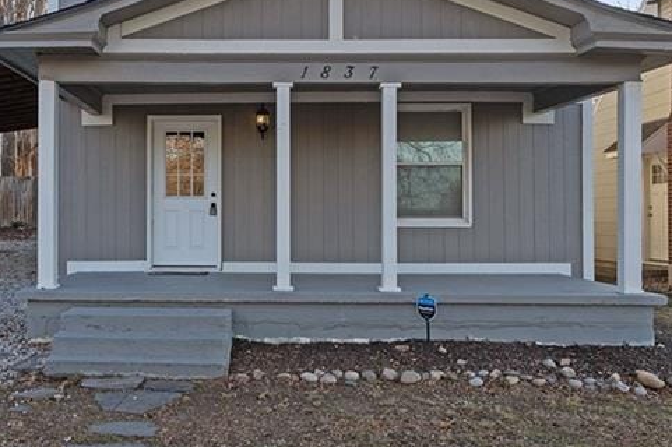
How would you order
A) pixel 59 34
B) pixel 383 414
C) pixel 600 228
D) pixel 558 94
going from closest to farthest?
1. pixel 383 414
2. pixel 59 34
3. pixel 558 94
4. pixel 600 228

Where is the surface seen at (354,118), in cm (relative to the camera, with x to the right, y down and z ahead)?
(20, -129, 840)

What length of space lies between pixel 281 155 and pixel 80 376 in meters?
2.78

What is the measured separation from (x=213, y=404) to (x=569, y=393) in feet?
9.22

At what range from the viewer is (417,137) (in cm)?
863

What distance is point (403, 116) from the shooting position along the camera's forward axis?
8.58 m

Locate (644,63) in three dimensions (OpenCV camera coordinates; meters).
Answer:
(3.03, -1.61, 7.17)

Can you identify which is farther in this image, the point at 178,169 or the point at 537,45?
the point at 178,169

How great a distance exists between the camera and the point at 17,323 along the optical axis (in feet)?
24.2

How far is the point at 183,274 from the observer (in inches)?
321

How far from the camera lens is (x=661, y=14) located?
1284cm

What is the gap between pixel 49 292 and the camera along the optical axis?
21.2 ft

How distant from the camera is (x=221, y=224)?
27.4 ft

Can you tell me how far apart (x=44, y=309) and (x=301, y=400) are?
287cm

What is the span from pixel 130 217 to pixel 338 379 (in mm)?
3717

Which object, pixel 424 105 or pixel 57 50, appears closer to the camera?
pixel 57 50

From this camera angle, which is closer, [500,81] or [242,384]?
[242,384]

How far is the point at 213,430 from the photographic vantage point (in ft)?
14.9

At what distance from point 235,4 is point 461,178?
141 inches

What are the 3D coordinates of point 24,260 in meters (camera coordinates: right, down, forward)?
(-6.20, 0.74, 13.18)

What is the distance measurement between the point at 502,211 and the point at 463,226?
515 millimetres

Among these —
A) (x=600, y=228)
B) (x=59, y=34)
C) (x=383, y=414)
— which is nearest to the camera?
(x=383, y=414)

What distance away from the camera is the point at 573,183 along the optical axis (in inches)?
346
